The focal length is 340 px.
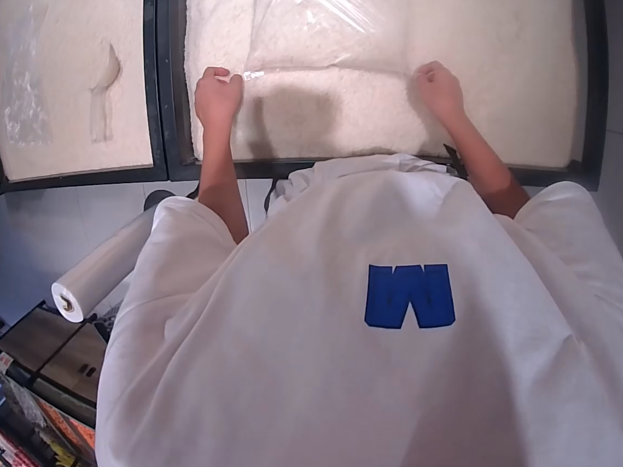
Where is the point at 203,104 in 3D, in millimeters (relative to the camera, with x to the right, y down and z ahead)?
(-156, -183, 441)

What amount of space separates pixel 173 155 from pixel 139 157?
0.123 meters

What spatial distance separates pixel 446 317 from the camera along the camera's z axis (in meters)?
0.176

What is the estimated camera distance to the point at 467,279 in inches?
7.67

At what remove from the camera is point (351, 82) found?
1.675ft

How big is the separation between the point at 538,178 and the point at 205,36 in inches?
26.88

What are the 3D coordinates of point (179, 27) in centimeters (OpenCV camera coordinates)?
(-24.4, -37.1, 49.3)

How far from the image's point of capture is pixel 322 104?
1.673 ft

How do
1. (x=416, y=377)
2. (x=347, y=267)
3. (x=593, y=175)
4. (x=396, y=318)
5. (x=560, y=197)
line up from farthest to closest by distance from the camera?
(x=593, y=175) → (x=560, y=197) → (x=347, y=267) → (x=396, y=318) → (x=416, y=377)

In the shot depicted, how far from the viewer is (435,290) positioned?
19.2cm

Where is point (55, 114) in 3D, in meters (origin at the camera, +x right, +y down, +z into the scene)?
(-0.620, -0.280, 0.596)

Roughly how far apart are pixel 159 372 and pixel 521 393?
197 mm

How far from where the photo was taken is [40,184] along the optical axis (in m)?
0.613

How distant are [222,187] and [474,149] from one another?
333mm

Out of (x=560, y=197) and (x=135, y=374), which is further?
(x=560, y=197)

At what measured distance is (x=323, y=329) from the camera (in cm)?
17.9

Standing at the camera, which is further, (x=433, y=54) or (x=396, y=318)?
(x=433, y=54)

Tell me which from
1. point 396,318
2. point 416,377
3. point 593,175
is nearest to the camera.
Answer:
point 416,377

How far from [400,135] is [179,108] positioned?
1.297 feet

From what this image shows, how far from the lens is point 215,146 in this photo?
423 mm

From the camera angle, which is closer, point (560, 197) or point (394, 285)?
point (394, 285)

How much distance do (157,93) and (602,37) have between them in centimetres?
79.6

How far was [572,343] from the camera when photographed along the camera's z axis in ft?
0.490
